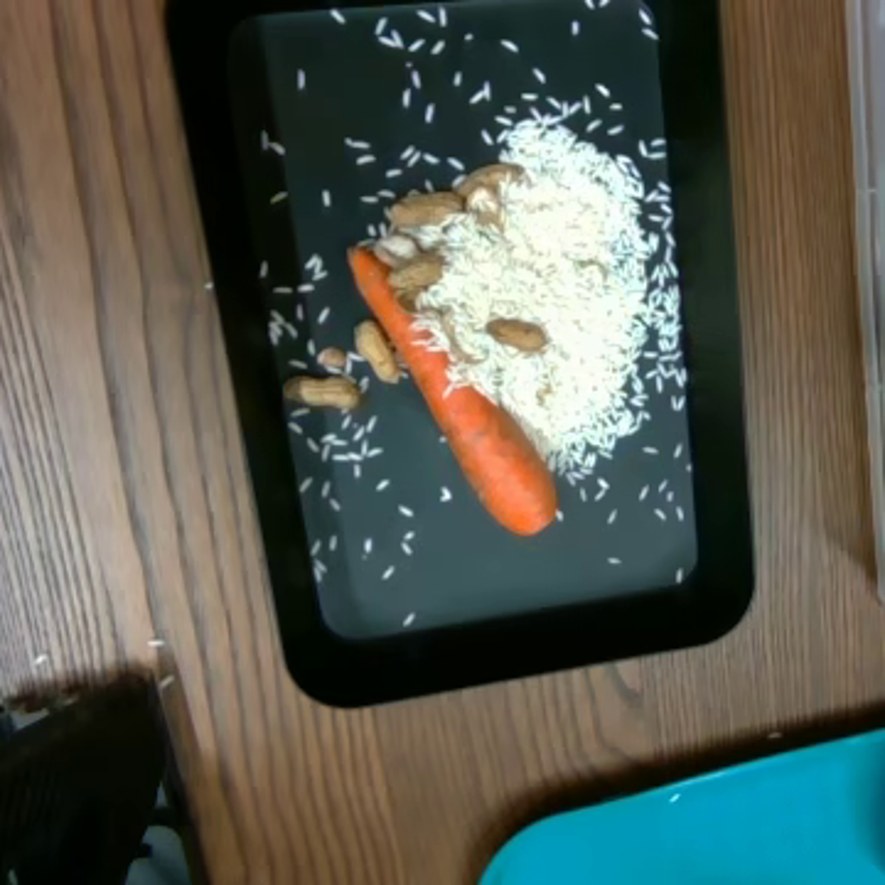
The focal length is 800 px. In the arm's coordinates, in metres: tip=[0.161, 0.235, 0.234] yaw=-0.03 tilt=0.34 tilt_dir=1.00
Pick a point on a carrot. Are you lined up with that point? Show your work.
Carrot: at (505, 470)
Spot straight below the gripper: (436, 433)
Offset right in the picture ≈ 0.025 m
Offset up in the picture ≈ -0.012 m
Picture right, in the arm's axes = (cos(yaw), sin(yaw)) = (cos(-0.03), sin(-0.03)) = (1.000, -0.030)
Picture up, in the arm's axes = (-sin(yaw), cos(yaw)) = (0.030, 1.000)
Move = offset right × picture right + offset up × picture up = 0.025 × (1.000, -0.030) + (-0.012) × (0.030, 1.000) = (0.025, -0.013) m
New position = tip + move = (0.161, 0.235) + (0.025, -0.013) = (0.186, 0.222) m
Length of the move = √(0.025² + (-0.013)²) = 0.028 m
Lined up (within 0.02 m)? 0.028 ≥ 0.02, so no
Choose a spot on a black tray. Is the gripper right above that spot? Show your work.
Black tray: at (500, 605)
Spot straight below the gripper: (436, 433)
Offset right in the picture ≈ 0.027 m
Offset up in the picture ≈ -0.076 m
Picture right, in the arm's axes = (cos(yaw), sin(yaw)) = (cos(-0.03), sin(-0.03)) = (1.000, -0.030)
Picture up, in the arm's axes = (-sin(yaw), cos(yaw)) = (0.030, 1.000)
Move = offset right × picture right + offset up × picture up = 0.027 × (1.000, -0.030) + (-0.076) × (0.030, 1.000) = (0.025, -0.077) m
New position = tip + move = (0.161, 0.235) + (0.025, -0.077) = (0.186, 0.158) m
Length of the move = √(0.025² + (-0.077)²) = 0.081 m
Lined up (within 0.02 m)? 0.081 ≥ 0.02, so no
